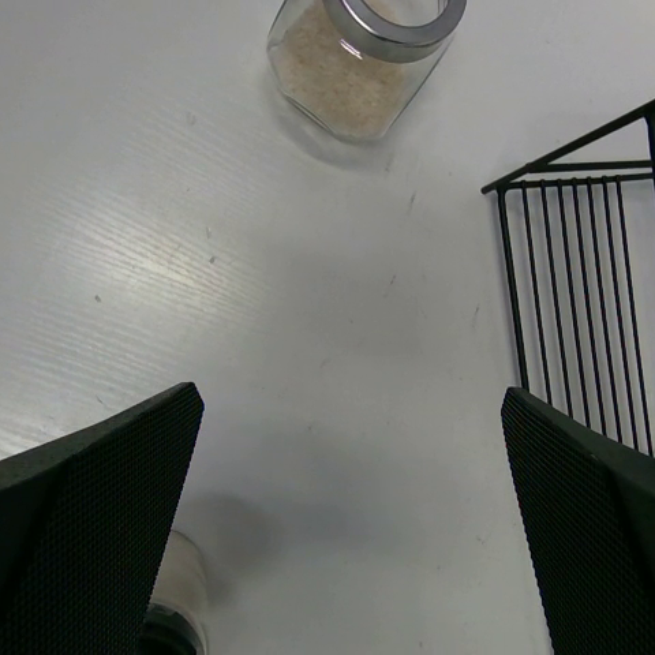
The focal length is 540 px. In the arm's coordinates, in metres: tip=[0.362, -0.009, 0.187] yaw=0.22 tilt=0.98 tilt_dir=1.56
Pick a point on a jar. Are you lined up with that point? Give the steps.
Jar: at (351, 60)
Going straight down, the gripper lands at: (267, 378)
Error right in the picture ≈ 0.026 m
Error up in the picture ≈ 0.153 m
Picture right, in the arm's axes = (cos(yaw), sin(yaw)) = (cos(0.22), sin(0.22)) = (0.976, 0.218)
Picture up, in the arm's axes = (-sin(yaw), cos(yaw)) = (-0.218, 0.976)
Move = error right * picture right + error up * picture up = 0.026 * (0.976, 0.218) + 0.153 * (-0.218, 0.976) = (-0.008, 0.155) m
Goal = tip + move = (0.362, -0.009) + (-0.008, 0.155) = (0.354, 0.146) m
Distance to move = sqrt((-0.008)^2 + 0.155^2) = 0.155 m
Lined up (within 0.02 m)? 0.155 >= 0.02, so no
